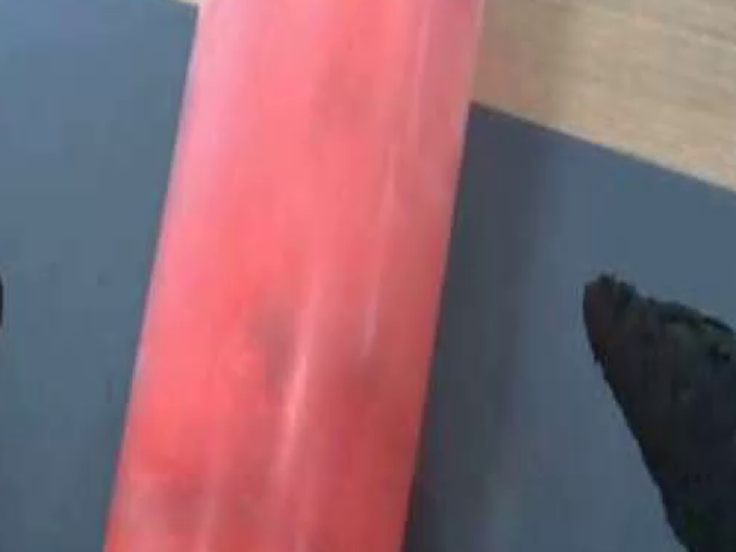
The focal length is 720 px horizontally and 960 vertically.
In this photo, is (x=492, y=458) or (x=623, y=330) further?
(x=492, y=458)

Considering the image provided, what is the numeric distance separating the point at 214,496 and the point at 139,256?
8.8cm

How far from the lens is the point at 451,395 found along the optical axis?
0.579ft

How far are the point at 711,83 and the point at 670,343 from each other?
125 mm

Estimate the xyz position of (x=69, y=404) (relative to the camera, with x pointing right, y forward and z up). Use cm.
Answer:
(-7.9, 17.9, -2.5)

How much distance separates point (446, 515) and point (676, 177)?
9.0 cm

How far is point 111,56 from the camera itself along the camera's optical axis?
0.764 ft

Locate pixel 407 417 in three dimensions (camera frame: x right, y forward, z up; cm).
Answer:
(0.7, 14.6, -2.1)

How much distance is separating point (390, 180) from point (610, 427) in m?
0.07

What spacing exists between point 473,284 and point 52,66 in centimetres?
15.2

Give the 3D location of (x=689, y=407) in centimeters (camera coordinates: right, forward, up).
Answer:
(4.2, 10.4, -1.3)

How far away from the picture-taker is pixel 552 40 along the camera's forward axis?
22.3 cm

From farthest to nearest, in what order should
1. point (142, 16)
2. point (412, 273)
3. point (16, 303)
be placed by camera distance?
1. point (142, 16)
2. point (16, 303)
3. point (412, 273)

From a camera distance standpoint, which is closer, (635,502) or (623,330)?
(623,330)

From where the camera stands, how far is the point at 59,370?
0.601 ft

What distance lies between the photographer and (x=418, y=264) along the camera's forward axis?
150 mm

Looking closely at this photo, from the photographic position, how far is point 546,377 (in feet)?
0.58

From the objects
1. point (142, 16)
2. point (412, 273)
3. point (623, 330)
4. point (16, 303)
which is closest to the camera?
point (623, 330)

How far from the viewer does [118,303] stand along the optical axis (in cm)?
19.2

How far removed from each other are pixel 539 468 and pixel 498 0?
0.12 m

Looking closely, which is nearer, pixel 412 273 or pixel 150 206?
pixel 412 273

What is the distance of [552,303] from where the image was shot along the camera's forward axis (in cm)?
18.5

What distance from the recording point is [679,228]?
19.2cm
